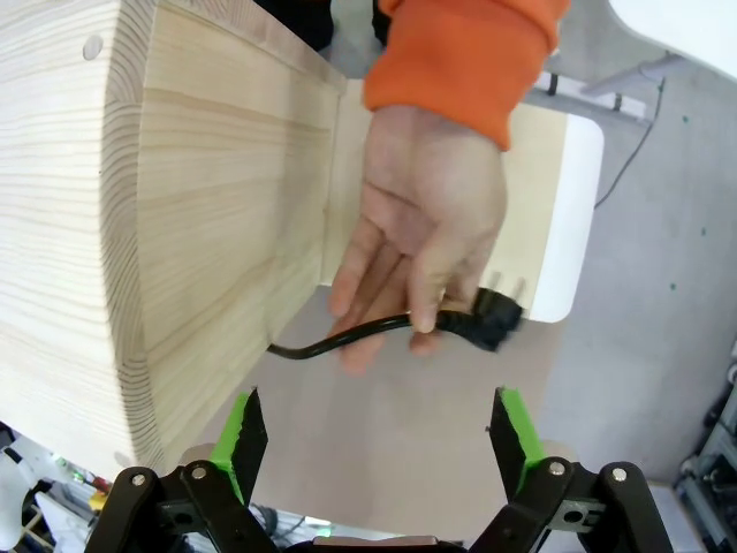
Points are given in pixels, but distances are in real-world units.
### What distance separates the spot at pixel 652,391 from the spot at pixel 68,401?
Approximately 182.0 centimeters.

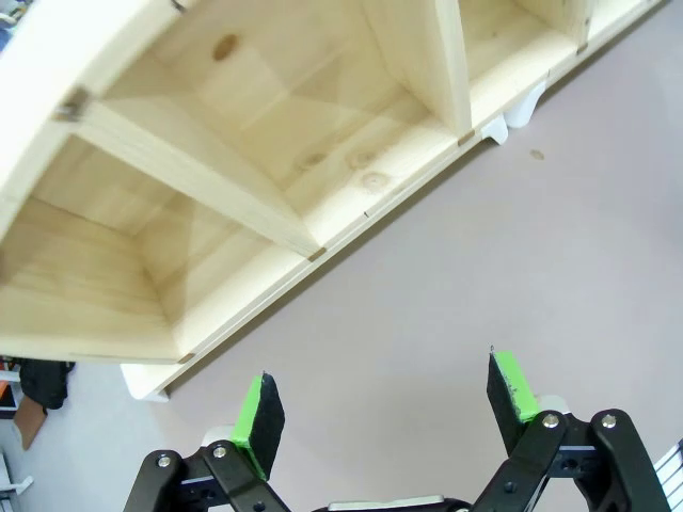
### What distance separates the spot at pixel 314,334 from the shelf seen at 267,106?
Approximately 26.7 centimeters.

